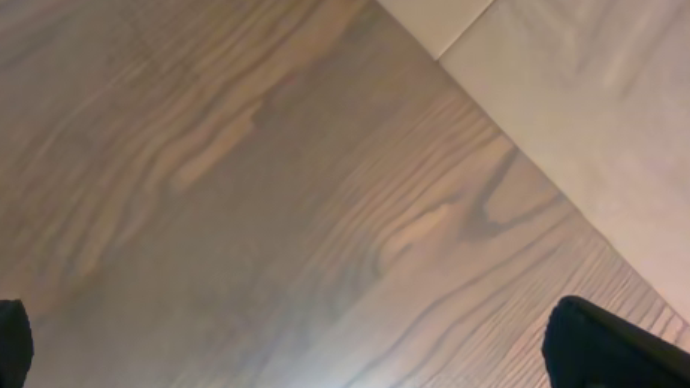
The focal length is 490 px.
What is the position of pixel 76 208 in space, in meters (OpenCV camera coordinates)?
(-0.241, 0.013, 0.412)

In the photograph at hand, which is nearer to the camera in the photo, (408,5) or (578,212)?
(408,5)

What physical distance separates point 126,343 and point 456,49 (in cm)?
39.5

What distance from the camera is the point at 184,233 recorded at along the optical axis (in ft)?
1.404

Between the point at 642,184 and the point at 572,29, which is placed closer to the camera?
the point at 572,29

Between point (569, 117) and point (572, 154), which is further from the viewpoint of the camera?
point (572, 154)

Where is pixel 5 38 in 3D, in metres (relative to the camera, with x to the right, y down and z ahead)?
(-0.321, -0.147, 0.415)

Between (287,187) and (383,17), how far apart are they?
0.198 metres

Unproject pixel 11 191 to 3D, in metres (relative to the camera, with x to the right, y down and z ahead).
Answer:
(-0.300, -0.001, 0.403)

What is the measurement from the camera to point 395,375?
450 mm

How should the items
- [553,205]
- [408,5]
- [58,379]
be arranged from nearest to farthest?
[58,379]
[408,5]
[553,205]

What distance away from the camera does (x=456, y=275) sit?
47.0 centimetres

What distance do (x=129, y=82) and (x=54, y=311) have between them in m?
0.216

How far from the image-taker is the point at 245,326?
0.430m

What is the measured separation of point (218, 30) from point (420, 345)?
351 mm

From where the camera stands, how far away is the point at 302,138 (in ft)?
1.499

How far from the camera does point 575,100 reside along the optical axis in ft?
1.261

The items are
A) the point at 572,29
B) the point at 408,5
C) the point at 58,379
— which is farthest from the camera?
the point at 408,5

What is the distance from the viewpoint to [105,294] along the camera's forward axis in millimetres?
410

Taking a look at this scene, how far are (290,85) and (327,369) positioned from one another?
263 mm

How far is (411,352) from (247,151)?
23.6 centimetres

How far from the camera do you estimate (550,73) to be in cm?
38.4

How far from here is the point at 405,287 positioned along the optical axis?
0.460m
